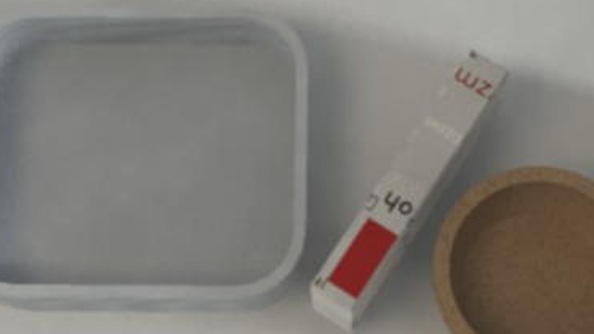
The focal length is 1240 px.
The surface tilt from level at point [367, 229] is 0 deg.
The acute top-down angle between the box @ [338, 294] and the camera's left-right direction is 56 deg.
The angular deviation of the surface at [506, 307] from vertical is 90 deg.
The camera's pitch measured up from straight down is 17 deg.
